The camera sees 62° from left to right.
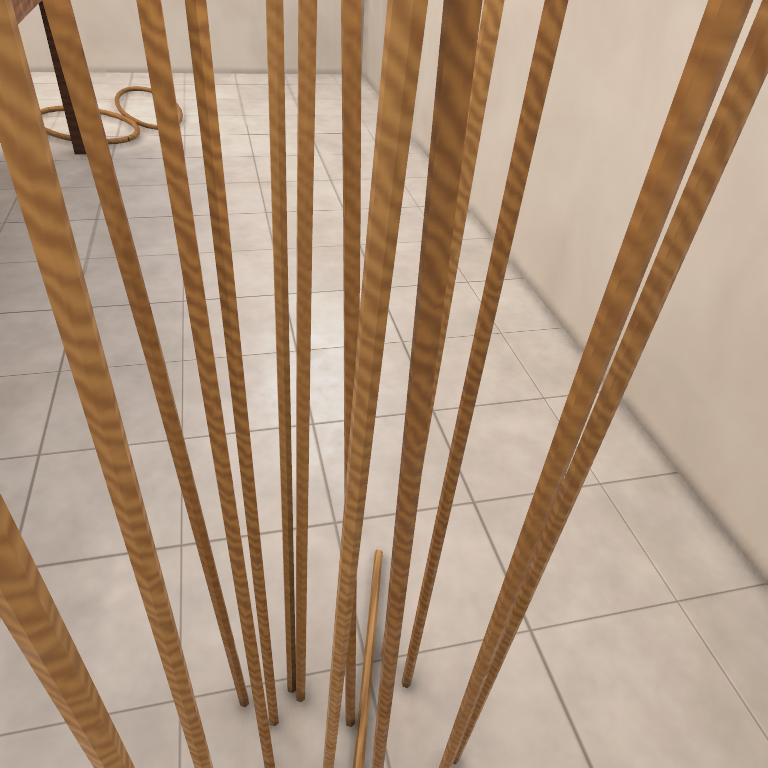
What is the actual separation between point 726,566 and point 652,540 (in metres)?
0.143

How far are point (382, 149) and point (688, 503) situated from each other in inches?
53.29

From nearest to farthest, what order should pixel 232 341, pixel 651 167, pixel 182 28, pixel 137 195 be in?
pixel 651 167 < pixel 232 341 < pixel 137 195 < pixel 182 28

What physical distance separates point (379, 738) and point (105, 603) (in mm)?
610

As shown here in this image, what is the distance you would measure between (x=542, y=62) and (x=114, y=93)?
12.017ft

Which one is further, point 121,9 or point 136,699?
point 121,9

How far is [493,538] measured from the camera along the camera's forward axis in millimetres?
1293

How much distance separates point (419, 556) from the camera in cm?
124.8

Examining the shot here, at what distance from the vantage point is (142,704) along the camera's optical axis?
999 millimetres

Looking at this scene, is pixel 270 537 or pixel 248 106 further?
pixel 248 106

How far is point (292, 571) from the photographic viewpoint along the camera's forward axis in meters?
0.884

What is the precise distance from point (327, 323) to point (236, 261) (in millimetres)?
470

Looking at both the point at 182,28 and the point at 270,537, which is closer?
the point at 270,537

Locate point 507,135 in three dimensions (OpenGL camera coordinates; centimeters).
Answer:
(41.7, 84.0, -216.0)

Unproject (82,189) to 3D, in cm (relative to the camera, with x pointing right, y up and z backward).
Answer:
(-117.1, 75.5, -248.1)

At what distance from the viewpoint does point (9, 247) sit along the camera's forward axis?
2093 millimetres

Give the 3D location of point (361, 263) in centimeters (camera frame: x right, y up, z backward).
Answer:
(-7.6, 40.7, -215.7)

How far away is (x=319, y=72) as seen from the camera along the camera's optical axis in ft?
13.339

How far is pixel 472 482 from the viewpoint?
1.409 metres

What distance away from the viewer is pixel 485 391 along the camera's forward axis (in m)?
1.661

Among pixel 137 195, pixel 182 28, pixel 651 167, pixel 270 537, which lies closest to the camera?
pixel 651 167

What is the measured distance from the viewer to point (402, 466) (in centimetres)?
44.7

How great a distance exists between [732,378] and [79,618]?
1.306 m
